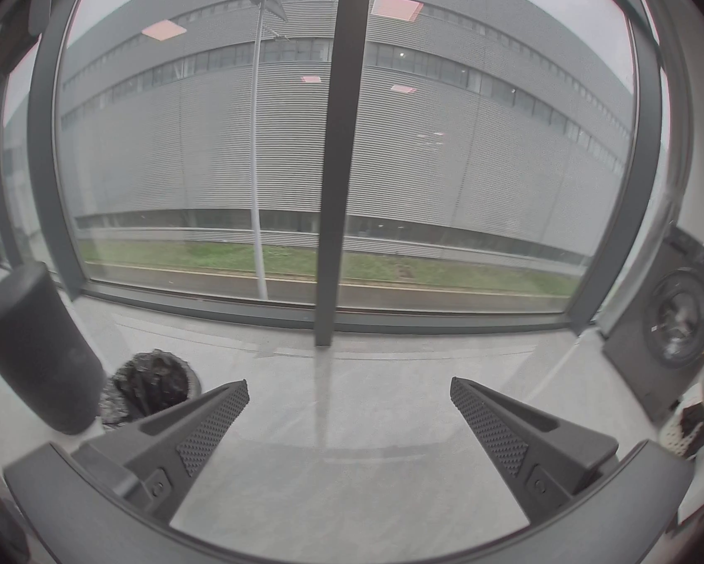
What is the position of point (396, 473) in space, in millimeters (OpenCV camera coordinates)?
(120, 494, 448)

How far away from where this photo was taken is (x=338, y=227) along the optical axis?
534 millimetres

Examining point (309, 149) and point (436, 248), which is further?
point (436, 248)

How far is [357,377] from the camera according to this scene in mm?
687

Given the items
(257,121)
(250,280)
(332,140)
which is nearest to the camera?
(332,140)

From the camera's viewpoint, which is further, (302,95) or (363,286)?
(363,286)

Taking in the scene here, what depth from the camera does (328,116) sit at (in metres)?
0.390

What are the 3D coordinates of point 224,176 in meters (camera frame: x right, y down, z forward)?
(-0.420, -0.343, 0.600)

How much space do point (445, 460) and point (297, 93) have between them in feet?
3.660

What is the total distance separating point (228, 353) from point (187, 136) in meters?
0.757

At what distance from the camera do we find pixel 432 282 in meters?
0.833

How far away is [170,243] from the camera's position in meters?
0.705

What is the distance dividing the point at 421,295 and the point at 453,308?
0.185 m

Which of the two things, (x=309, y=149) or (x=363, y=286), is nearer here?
(x=309, y=149)

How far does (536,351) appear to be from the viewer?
0.834m

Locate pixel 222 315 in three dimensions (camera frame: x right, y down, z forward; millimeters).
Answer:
(-519, 137, 784)

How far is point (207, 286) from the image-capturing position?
814 mm

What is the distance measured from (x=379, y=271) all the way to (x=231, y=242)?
0.562 metres

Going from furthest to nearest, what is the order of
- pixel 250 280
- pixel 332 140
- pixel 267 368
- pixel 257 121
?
pixel 250 280
pixel 267 368
pixel 257 121
pixel 332 140

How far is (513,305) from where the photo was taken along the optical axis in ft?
3.062

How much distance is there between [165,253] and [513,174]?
54.05 inches

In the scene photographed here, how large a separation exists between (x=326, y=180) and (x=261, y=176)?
0.940 feet

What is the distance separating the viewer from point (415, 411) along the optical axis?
1.975ft
